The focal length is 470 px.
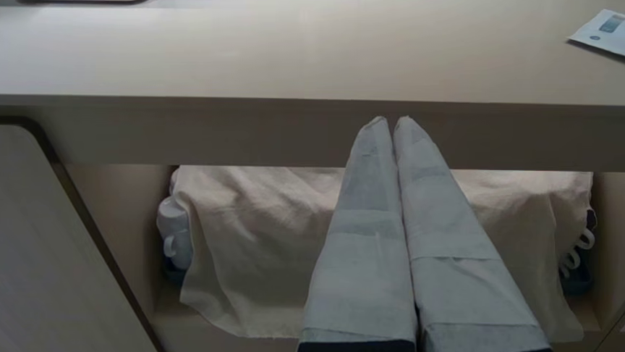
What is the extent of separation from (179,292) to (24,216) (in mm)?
332

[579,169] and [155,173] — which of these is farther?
[155,173]

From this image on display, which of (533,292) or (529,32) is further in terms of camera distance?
(533,292)

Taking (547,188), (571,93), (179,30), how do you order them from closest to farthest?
1. (571,93)
2. (179,30)
3. (547,188)

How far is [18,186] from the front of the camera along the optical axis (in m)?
0.607

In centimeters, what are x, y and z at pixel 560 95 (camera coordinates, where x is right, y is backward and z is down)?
(26.1, -47.5, -8.5)

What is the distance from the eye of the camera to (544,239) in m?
0.759

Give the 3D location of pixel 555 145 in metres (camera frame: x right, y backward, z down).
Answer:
(0.270, -0.503, -0.034)

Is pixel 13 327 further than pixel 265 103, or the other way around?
pixel 13 327

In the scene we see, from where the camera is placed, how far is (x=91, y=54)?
0.568 meters

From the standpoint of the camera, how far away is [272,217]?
815 millimetres

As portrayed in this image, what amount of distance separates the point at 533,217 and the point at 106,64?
2.160ft

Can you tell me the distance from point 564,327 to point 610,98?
49.1 centimetres

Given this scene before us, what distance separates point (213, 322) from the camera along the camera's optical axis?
858 millimetres

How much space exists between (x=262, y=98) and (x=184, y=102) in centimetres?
8.3

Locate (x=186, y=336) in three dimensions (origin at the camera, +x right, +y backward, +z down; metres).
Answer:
(-0.226, -0.885, 0.290)

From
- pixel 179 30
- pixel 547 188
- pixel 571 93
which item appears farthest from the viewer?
pixel 547 188

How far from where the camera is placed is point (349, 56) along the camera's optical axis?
0.546 m

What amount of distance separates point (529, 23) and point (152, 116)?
1.594 feet

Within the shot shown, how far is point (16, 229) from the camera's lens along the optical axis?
26.25 inches

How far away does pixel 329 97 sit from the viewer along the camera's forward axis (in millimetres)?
485

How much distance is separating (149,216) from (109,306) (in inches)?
6.11

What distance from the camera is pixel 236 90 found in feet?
1.640
